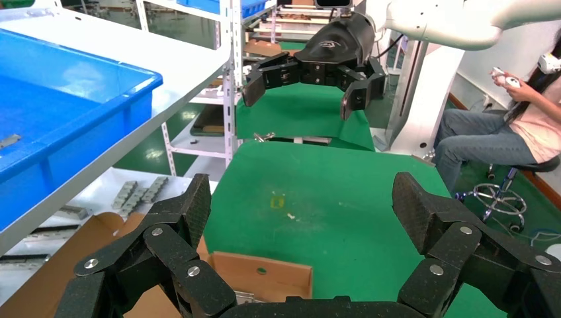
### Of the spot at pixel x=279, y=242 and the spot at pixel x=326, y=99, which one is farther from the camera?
The spot at pixel x=326, y=99

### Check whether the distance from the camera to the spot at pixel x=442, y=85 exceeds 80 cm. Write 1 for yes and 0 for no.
1

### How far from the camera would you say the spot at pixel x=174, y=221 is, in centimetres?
11.3 cm

